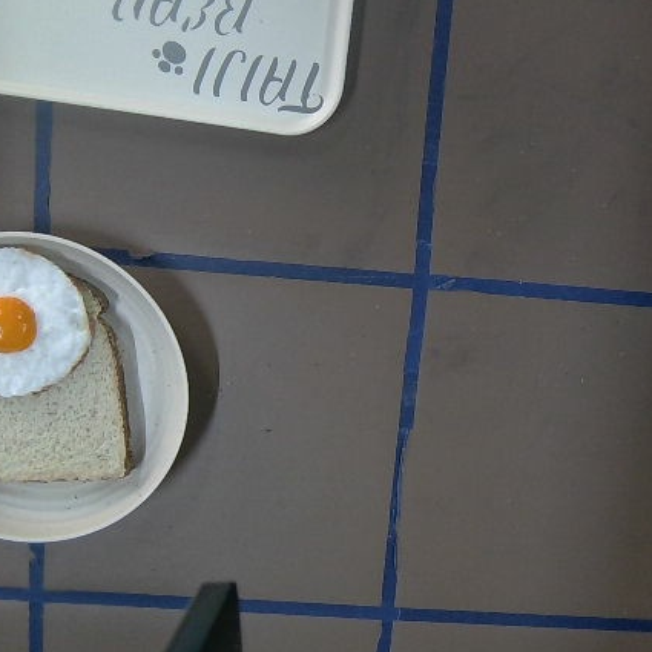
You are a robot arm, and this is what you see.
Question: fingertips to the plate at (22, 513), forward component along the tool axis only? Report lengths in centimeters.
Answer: approximately 30.5 centimeters

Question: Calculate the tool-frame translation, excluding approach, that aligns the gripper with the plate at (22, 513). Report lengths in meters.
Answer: left by 0.263 meters and down by 0.087 meters

